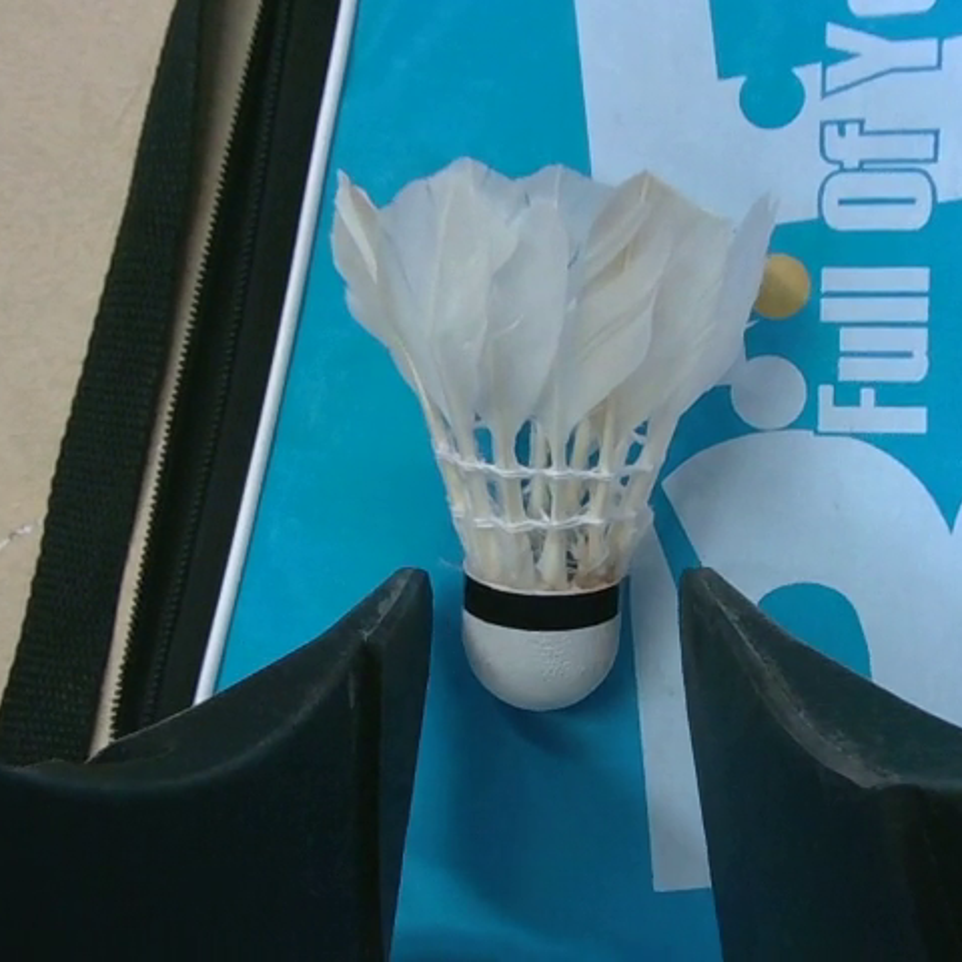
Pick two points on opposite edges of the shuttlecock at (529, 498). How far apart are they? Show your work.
True size: about 8.2 cm
Endpoints: (511, 705), (558, 168)
Size in pixels = sqrt((558 - 511)^2 + (705 - 168)^2) = 539 px
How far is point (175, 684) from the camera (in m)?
0.163
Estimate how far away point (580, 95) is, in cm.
16.2
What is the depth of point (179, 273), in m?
0.177
